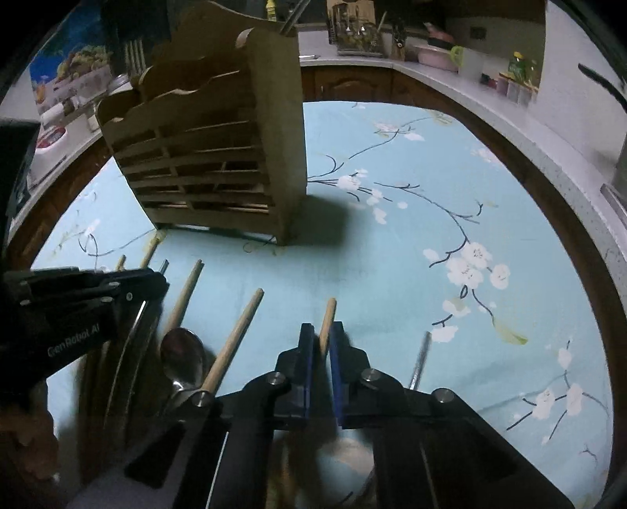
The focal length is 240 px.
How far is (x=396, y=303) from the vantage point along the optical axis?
0.445 feet

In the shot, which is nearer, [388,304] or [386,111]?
[388,304]

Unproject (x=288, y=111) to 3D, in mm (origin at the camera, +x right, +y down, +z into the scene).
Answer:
(-18, -94, 121)

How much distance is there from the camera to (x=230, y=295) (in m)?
0.145

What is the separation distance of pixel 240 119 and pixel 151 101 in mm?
63

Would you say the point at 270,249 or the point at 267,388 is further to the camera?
the point at 270,249

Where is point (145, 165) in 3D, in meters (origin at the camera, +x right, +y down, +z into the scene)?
(-0.127, -0.076, 0.131)

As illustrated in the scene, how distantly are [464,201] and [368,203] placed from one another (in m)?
0.095

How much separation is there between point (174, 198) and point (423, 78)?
0.752 m

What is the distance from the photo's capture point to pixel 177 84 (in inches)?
3.95

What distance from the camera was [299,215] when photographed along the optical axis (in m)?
0.186

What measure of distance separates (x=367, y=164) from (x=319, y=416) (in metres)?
0.225

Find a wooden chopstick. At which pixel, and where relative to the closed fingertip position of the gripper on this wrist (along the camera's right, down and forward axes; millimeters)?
(329, 313), offset (5, -11, 5)

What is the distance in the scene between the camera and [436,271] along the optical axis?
146 millimetres

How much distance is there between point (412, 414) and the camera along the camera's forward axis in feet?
0.201

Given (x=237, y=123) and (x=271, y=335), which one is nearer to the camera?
(x=237, y=123)

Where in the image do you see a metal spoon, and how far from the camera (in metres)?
(182,356), 0.108 metres

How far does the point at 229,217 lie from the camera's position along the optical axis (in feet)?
0.527

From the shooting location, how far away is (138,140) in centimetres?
11.3
